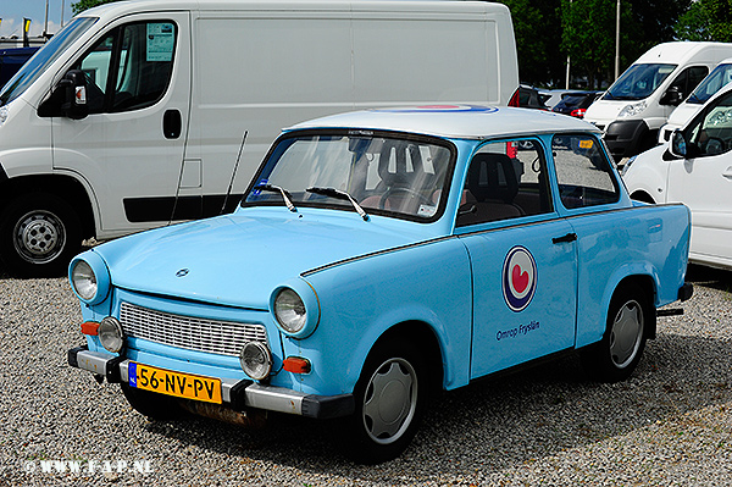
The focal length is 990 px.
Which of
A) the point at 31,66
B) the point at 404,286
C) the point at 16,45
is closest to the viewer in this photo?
the point at 404,286

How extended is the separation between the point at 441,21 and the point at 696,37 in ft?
189

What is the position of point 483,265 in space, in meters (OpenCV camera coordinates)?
(0.59, 0.11, 4.95)

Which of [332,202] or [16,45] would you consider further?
[16,45]

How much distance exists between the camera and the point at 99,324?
192 inches

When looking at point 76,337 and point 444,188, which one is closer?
point 444,188

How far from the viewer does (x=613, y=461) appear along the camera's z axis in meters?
4.84

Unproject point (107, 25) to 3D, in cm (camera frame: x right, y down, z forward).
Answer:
(-241, -204, 926)

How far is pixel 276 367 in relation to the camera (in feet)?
14.1

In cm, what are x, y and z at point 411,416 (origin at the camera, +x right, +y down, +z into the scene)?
(22, 83, 474)

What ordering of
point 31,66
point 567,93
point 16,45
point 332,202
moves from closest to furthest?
point 332,202 < point 31,66 < point 16,45 < point 567,93

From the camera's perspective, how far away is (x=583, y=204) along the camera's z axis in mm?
5875

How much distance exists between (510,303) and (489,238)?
36cm

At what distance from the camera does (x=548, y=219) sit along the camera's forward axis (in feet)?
18.2

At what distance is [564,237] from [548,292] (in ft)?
1.11

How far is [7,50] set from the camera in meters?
16.9

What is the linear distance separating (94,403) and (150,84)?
177 inches

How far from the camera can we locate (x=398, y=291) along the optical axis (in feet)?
14.7

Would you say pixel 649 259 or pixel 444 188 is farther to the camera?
pixel 649 259

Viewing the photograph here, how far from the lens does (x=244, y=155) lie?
989 cm

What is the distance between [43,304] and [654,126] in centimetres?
1326

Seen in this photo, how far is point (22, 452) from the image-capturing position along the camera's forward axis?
4.96 meters

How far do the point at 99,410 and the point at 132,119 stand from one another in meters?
4.43
